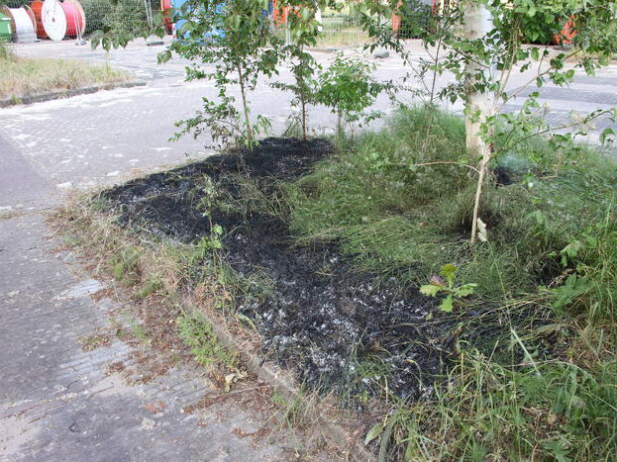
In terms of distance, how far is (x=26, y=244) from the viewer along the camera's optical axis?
4217 mm

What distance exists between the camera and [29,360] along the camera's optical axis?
115 inches

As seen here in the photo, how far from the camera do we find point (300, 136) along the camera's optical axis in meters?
6.37

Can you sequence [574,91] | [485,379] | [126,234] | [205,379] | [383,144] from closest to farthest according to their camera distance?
[485,379]
[205,379]
[126,234]
[383,144]
[574,91]

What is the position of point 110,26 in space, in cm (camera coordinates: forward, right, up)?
(362, -134, 139)

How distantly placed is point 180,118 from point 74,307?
5440 mm

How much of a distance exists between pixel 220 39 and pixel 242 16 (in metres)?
1.58

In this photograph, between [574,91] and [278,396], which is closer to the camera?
[278,396]

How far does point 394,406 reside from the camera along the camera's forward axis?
232cm

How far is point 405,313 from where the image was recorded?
2.86 metres

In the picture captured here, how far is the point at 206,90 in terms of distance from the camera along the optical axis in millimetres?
10915

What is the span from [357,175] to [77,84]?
27.9 ft

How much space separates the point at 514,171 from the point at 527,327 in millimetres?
2303

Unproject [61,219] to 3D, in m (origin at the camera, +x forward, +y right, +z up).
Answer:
(4.63, -2.13, 0.10)

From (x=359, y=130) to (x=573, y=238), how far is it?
12.9ft

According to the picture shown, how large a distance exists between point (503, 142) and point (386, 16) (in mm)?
1454

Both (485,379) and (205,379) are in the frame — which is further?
(205,379)

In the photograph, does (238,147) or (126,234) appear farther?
(238,147)

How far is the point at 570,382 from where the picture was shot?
220 cm

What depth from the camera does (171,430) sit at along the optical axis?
8.04 ft

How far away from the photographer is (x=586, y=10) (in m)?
2.66

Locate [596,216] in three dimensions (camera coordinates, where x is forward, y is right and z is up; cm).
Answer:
(330, 180, 9)

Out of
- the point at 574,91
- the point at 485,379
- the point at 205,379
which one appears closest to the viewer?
the point at 485,379
